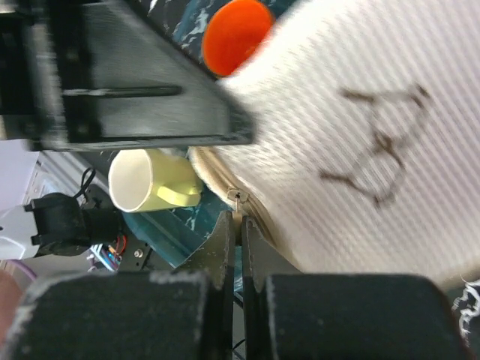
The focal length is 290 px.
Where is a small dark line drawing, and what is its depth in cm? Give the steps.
Location: (385, 145)
Endpoints: (360, 192), (387, 92)
Size in the image = sqrt((387 - 360)^2 + (192 - 92)^2) = 104 px
Actual size: about 4.4 cm
Depth = focal length * actual size / size in the image = 290 * 4.4 / 104 = 12.3 cm
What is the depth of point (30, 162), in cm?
67.4
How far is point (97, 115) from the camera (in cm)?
12.9
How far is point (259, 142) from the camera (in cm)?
13.3
